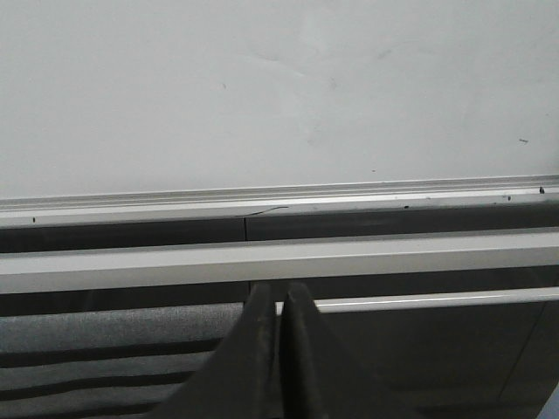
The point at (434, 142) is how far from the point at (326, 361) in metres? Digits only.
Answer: 0.194
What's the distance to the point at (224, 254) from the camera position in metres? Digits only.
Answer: 0.285
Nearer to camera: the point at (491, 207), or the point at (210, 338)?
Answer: point at (491, 207)
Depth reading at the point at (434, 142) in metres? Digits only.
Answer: 0.244
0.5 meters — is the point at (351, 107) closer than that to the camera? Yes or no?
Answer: yes
